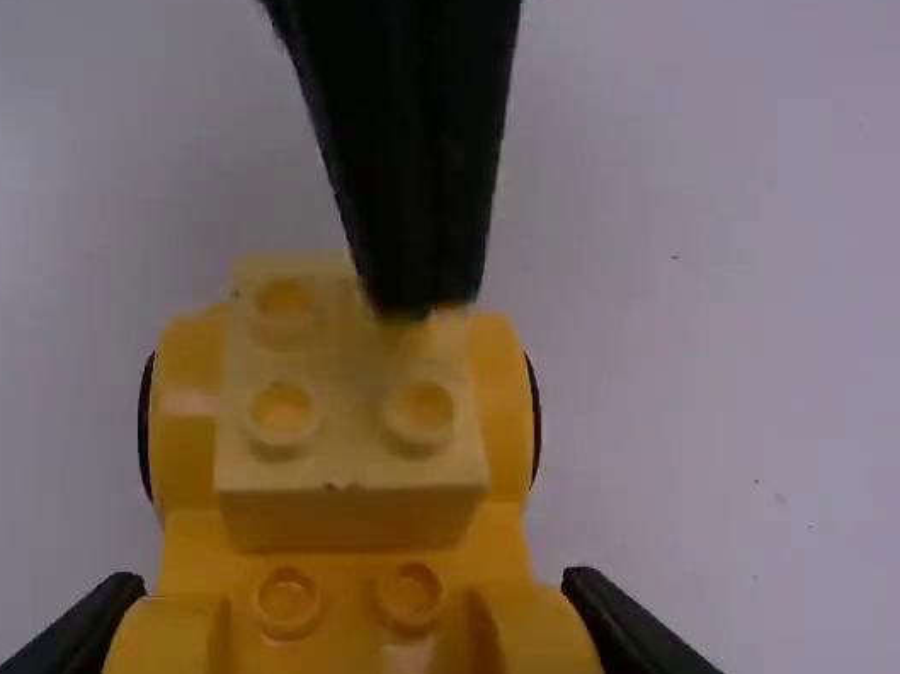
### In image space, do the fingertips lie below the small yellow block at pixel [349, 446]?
Yes.

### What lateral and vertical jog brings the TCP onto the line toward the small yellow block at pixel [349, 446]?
To aim the arm at the small yellow block at pixel [349, 446], jog it 0.002m to the left and 0.029m up.

